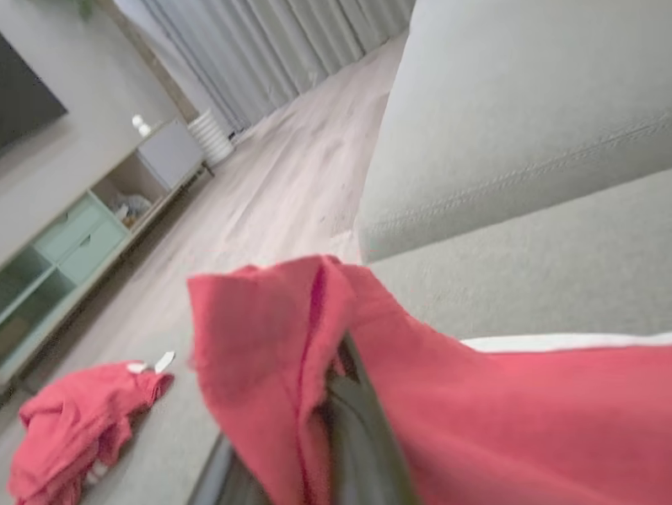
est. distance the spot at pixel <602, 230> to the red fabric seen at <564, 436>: 17 cm
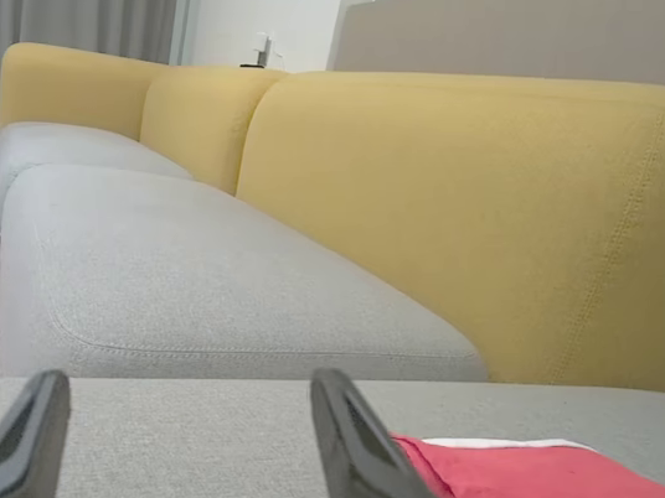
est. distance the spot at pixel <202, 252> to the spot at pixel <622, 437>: 53 cm
